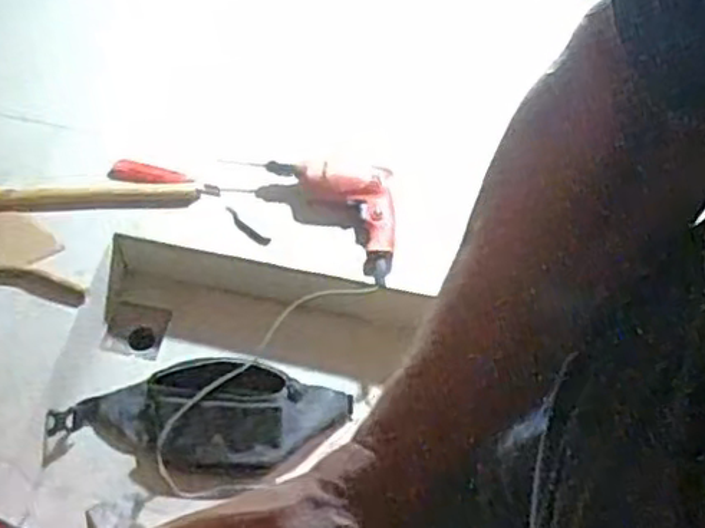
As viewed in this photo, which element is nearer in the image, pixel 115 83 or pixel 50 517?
pixel 50 517

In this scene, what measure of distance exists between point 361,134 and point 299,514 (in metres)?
1.961

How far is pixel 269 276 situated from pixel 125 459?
1.220ft

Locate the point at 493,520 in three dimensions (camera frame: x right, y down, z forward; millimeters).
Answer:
(66, 120, 414)

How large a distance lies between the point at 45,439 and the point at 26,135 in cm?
66.7

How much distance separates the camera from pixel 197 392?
1.384 metres

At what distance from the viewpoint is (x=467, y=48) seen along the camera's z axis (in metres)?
2.018

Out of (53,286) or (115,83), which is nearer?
(53,286)

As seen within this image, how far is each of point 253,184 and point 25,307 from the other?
415mm

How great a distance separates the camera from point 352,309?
1.543m

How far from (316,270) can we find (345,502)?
1.130 meters

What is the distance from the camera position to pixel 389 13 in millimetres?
1922

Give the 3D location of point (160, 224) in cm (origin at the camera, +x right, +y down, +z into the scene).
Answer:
(-32.1, -6.6, 148.3)

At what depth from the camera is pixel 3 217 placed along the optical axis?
1.482m

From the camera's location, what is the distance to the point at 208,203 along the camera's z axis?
58.84 inches

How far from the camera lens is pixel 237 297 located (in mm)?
1529

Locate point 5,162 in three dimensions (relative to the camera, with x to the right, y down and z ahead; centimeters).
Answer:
(-69.1, -20.1, 177.3)

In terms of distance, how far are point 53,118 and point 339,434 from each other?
100.0cm

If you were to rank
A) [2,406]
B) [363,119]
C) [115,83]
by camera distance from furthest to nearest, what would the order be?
[363,119], [115,83], [2,406]

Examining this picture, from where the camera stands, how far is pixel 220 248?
1.473 metres

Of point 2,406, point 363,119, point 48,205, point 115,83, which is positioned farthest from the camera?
point 363,119

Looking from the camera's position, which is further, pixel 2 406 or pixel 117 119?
pixel 117 119

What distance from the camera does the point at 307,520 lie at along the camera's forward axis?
337 mm
